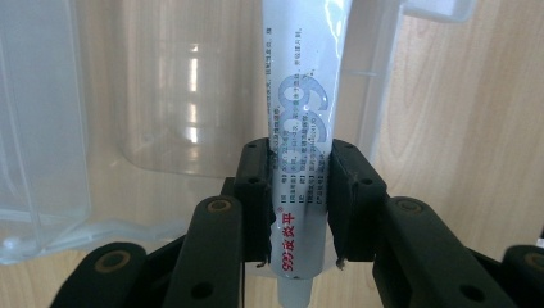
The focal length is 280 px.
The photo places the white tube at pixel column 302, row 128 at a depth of 9.0 centimetres.
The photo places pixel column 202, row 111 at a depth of 22.2 centimetres.
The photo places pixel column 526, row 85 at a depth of 19.5 centimetres.
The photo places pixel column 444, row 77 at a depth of 19.8 centimetres.
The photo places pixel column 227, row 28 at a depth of 20.2 centimetres.
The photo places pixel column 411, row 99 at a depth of 20.5 centimetres.
